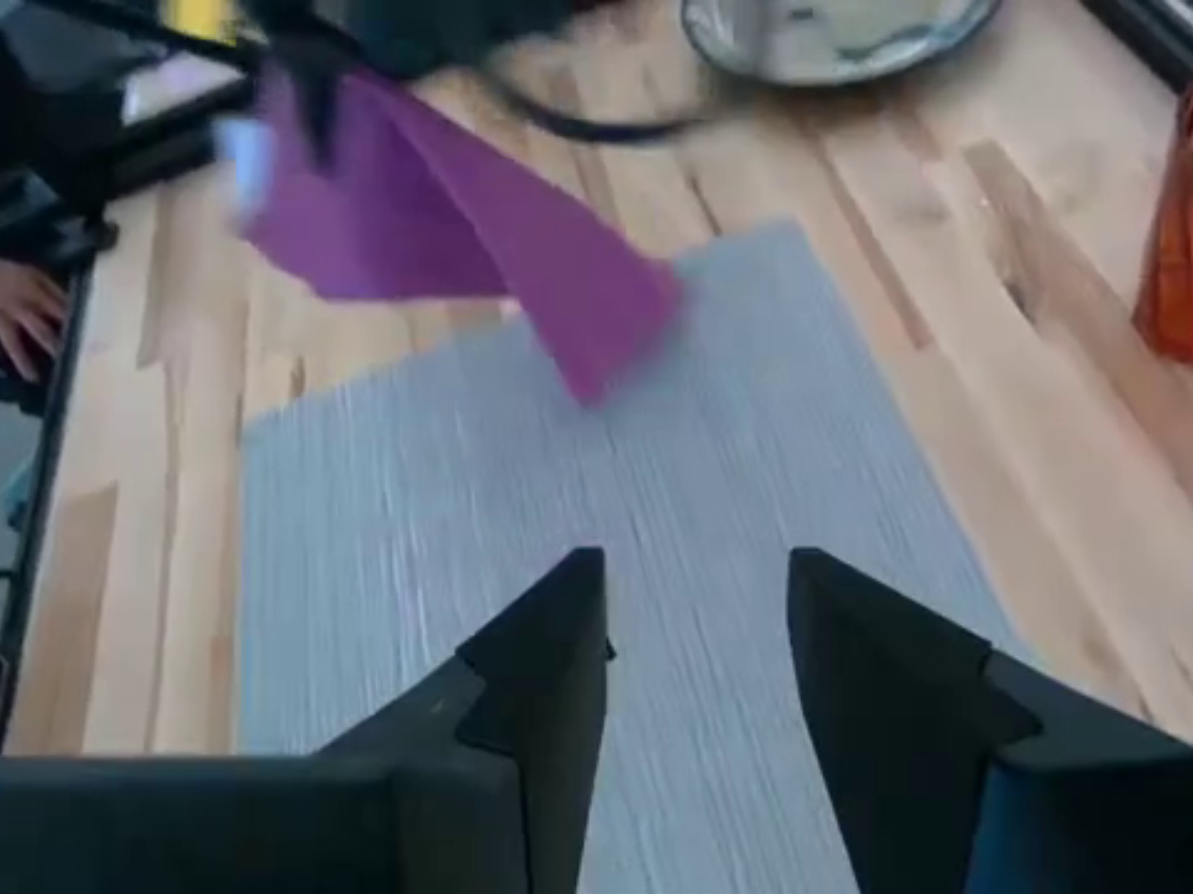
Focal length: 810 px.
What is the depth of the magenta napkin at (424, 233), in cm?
39.3
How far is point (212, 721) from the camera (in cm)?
40.8
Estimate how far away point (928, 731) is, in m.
0.068
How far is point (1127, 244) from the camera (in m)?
0.412
